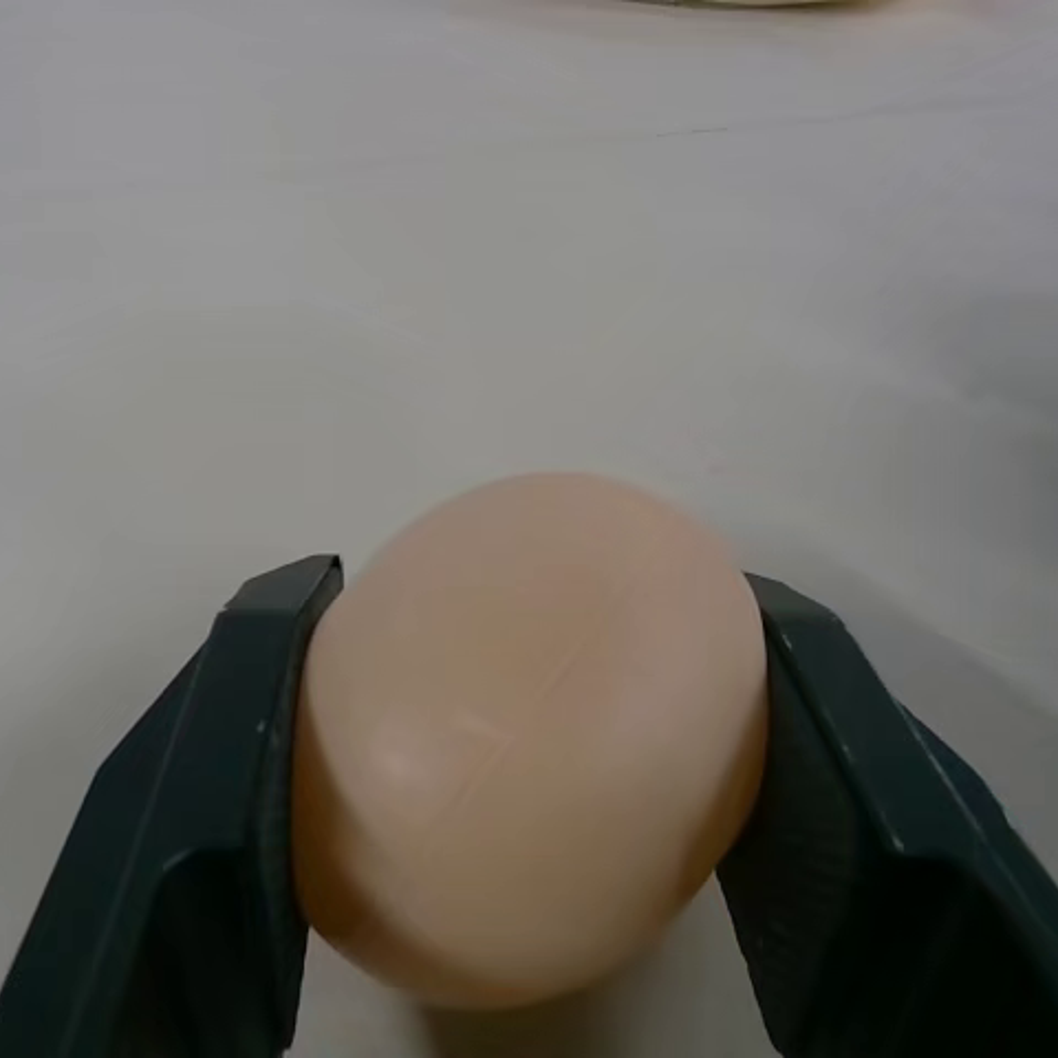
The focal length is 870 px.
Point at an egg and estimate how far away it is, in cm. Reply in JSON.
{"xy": [530, 732], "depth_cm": 6.4}
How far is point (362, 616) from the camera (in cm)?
7.4
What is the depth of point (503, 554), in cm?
7.5
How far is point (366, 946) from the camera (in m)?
0.066
